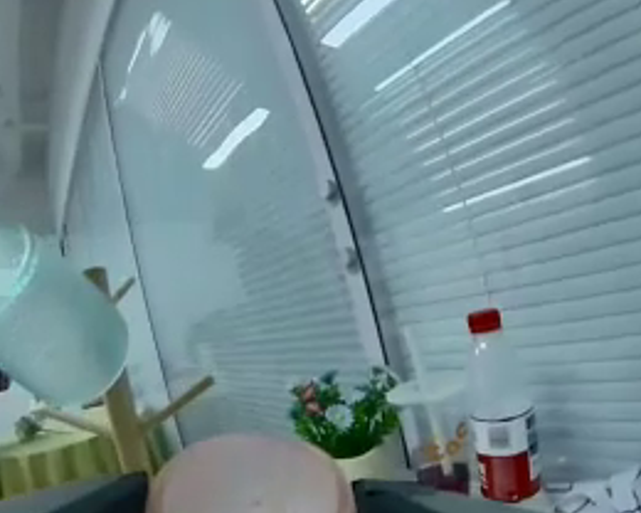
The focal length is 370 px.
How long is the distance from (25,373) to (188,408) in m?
1.192

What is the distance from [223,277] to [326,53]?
54.3 centimetres

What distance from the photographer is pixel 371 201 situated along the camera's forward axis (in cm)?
55.1

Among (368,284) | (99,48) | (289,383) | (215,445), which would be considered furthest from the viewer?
(99,48)

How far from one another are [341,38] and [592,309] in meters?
0.490

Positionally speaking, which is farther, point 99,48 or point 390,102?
point 99,48

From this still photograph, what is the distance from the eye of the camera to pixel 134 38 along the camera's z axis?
1.132m

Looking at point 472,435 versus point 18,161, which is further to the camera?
point 18,161

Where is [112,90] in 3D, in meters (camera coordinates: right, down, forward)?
(-0.849, -0.728, 1.367)

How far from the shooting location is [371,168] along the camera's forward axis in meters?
0.543

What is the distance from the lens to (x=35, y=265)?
0.135m

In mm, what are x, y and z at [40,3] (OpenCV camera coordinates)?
(-1828, -1830, 1896)

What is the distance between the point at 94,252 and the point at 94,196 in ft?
1.288

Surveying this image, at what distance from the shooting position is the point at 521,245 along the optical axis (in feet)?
1.347

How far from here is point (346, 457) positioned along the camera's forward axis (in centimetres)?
44.9

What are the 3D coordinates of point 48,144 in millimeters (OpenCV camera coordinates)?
(-2722, -1226, 3146)

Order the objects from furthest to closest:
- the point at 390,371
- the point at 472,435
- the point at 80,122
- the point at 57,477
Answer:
the point at 80,122, the point at 57,477, the point at 390,371, the point at 472,435

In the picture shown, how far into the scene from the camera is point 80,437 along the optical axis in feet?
3.900

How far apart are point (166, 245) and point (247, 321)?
471mm

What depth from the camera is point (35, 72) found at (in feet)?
7.889

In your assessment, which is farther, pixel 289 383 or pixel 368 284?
pixel 289 383

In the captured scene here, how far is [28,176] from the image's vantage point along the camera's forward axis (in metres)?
3.393

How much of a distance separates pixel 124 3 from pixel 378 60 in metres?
1.263
